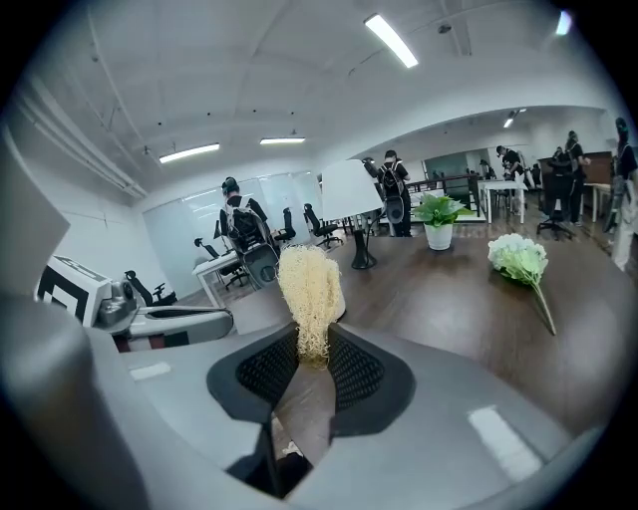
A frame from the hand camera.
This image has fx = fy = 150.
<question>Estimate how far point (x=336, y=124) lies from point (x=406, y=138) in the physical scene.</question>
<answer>Approximately 174.8 cm.</answer>
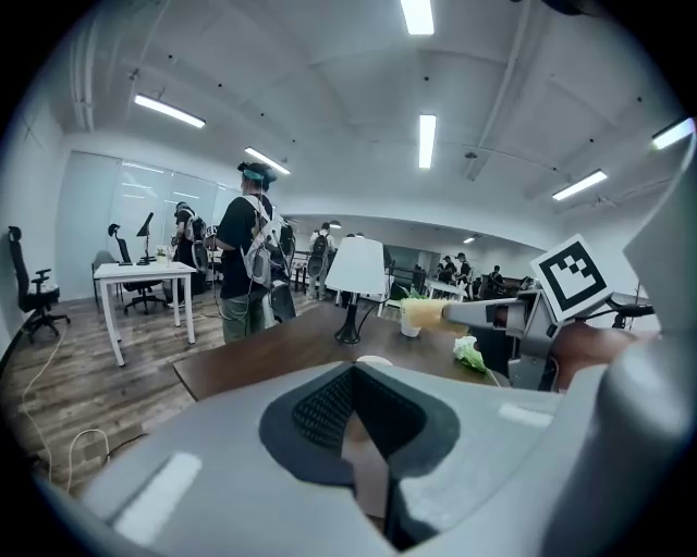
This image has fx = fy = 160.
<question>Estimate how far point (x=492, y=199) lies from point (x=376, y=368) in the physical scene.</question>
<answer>Approximately 446.9 cm.</answer>
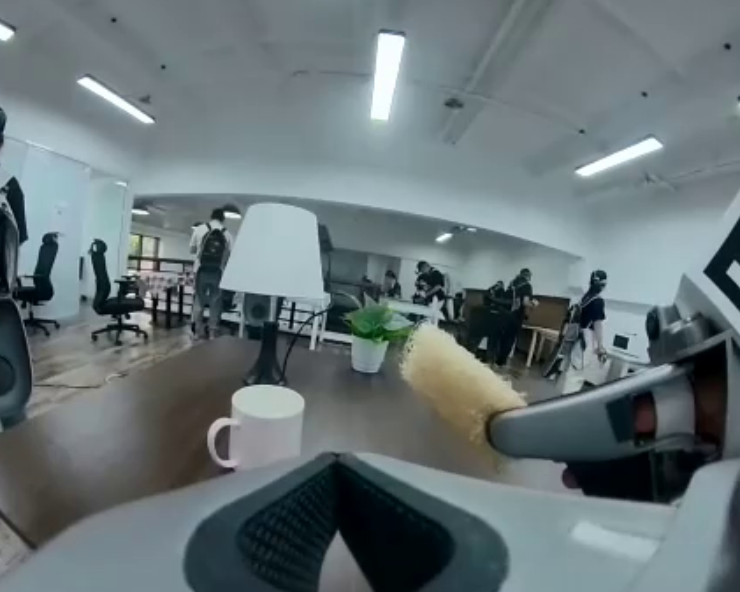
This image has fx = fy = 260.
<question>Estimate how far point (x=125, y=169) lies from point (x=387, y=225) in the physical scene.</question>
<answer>Approximately 426.8 cm.</answer>
